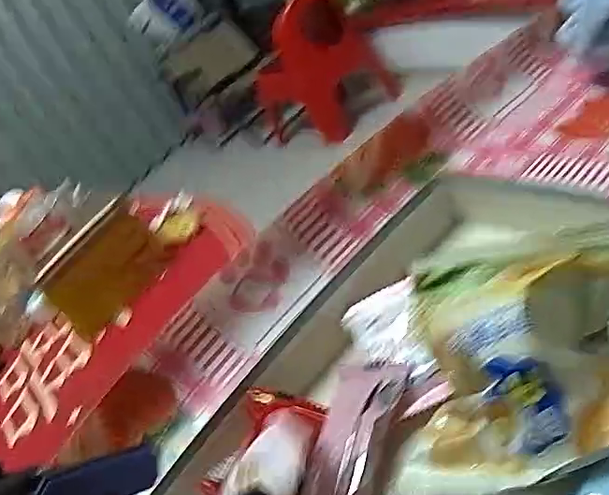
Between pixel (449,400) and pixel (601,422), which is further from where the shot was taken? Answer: pixel (449,400)
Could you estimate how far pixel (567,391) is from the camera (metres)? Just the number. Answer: 0.17
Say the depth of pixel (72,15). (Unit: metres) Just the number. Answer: 2.70
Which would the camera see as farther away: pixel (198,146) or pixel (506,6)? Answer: pixel (198,146)
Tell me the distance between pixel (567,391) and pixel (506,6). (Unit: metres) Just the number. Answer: 1.70
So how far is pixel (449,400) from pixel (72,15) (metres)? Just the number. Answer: 3.12
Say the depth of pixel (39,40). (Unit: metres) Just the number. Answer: 2.64
